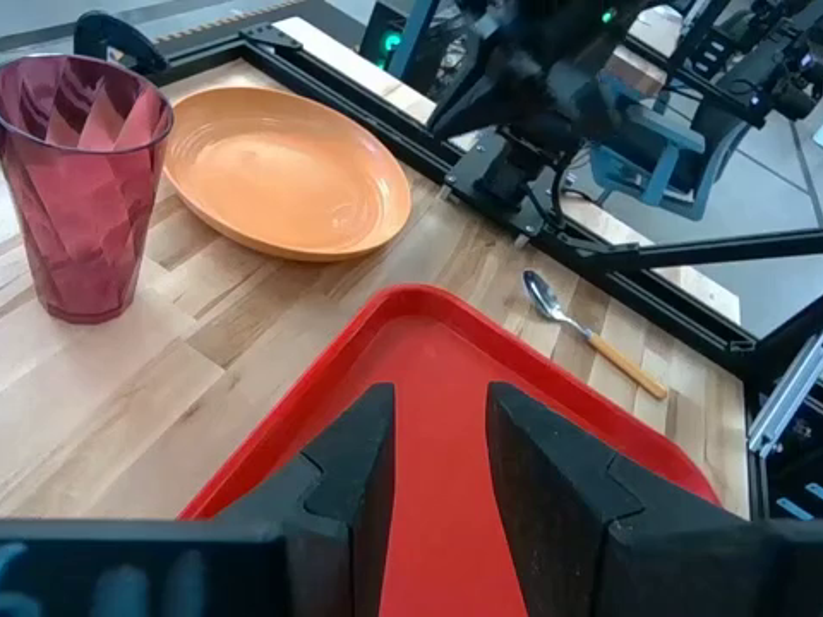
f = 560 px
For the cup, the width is 8.5 cm.
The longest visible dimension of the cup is 16.1 cm.
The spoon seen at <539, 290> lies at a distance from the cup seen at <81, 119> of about 44.8 cm.
